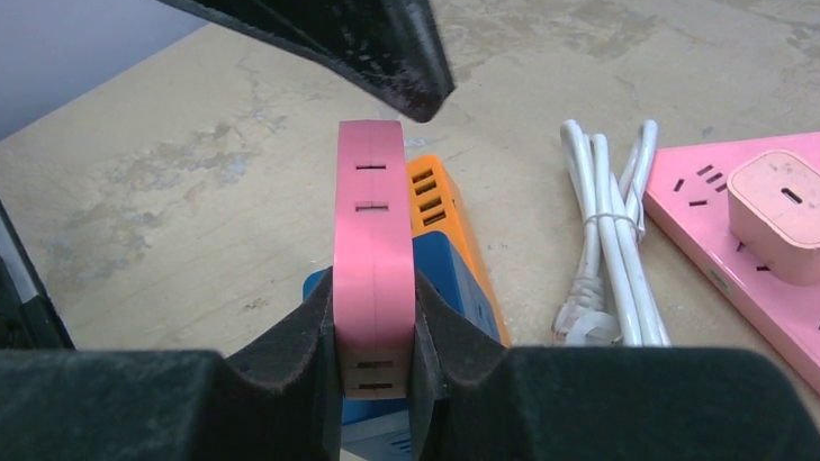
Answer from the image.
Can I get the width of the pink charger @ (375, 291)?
1.6 cm
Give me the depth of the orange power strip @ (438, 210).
25.6 cm
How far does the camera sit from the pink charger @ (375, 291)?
9.5 cm
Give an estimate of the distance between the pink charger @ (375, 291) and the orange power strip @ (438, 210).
16.4 cm
